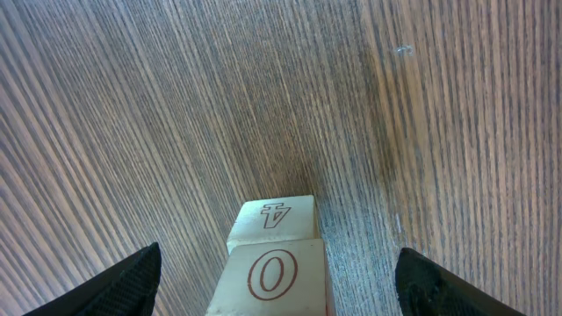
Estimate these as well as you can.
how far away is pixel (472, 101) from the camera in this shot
99 mm
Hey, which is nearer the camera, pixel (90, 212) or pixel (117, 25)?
pixel (117, 25)
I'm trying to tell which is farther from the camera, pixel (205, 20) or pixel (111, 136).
pixel (111, 136)
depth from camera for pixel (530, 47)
92 mm
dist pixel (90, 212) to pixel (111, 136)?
44 mm
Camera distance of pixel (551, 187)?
107 mm
